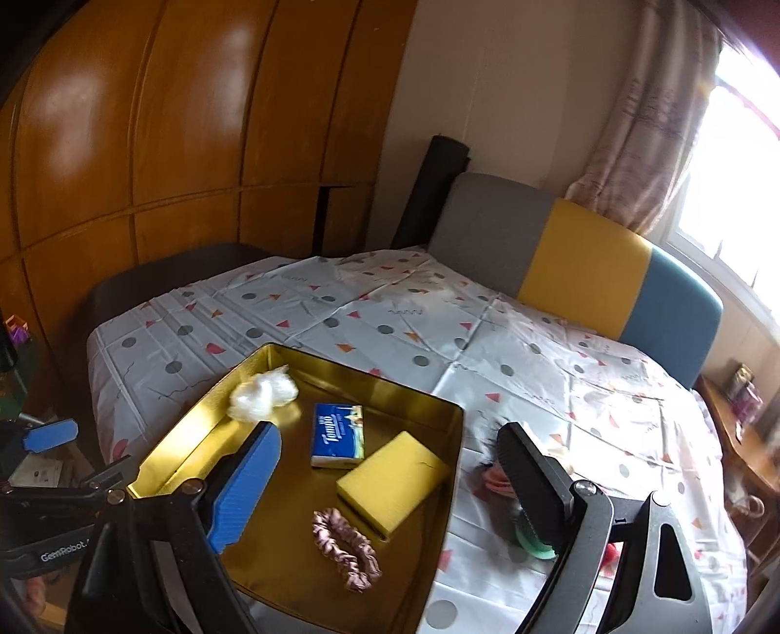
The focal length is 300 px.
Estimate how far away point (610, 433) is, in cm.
42.8
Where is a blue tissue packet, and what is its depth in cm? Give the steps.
Pixel: (337, 447)
Edge pixels: (313, 434), (363, 437)
Size in pixels = √((363 - 313)² + (437 - 434)²) = 50 px
Actual size ≈ 5.3 cm
Depth = focal length × actual size / size in pixels = 300 × 5.3 / 50 = 31.8 cm
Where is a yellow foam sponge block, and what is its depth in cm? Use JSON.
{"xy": [399, 474], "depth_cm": 27.6}
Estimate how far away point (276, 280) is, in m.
0.65
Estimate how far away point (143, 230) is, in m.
0.61
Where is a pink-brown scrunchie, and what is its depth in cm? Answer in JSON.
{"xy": [329, 523], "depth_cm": 23.5}
